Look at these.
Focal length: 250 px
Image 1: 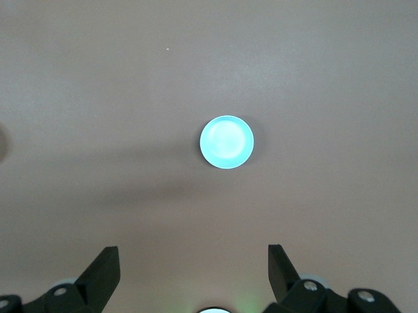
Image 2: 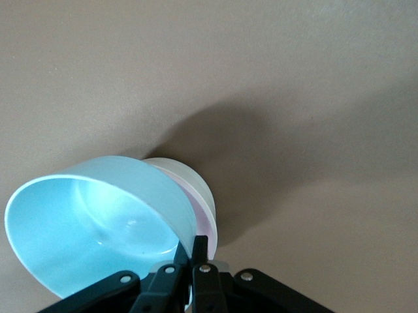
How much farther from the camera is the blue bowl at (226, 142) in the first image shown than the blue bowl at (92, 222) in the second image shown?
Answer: 16.4 inches
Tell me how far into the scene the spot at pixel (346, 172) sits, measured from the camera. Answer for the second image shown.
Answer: approximately 8.1 inches
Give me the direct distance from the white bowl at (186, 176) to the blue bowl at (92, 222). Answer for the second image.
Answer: approximately 3.1 inches
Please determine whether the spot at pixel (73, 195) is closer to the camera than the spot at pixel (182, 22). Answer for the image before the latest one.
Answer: no
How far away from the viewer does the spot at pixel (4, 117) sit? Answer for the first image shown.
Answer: approximately 23.7 inches
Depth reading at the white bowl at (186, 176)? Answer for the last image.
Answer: approximately 8.0 inches
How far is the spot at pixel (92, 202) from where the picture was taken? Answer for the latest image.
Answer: approximately 7.3 inches
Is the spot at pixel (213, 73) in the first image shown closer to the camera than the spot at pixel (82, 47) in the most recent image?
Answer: no
